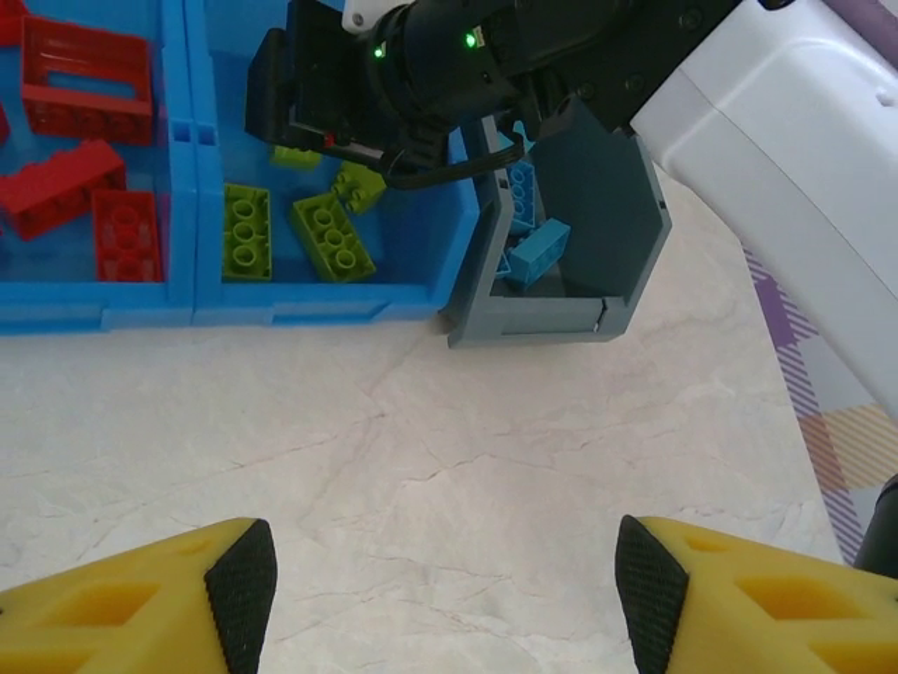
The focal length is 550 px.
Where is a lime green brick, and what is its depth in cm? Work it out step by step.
Position in the image: (359, 186)
Opposite edges: (336, 178), (377, 199)
Span in pixels = √((377 − 336)² + (199 − 178)²) = 46 px
Physical span ≈ 3.3 cm
Depth = focal length × physical span / span in pixels = 550 × 3.3 / 46 = 39.5 cm
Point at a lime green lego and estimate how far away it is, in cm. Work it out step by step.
Position in the image: (319, 221)
Opposite edges: (308, 252), (353, 227)
Span in pixels = √((353 − 308)² + (252 − 227)²) = 51 px
Physical span ≈ 3.7 cm
Depth = focal length × physical span / span in pixels = 550 × 3.7 / 51 = 39.9 cm
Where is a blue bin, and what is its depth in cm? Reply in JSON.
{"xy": [416, 235], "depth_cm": 36.9}
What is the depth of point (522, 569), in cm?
38.5
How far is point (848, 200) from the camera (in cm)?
15.1
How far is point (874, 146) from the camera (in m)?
0.142
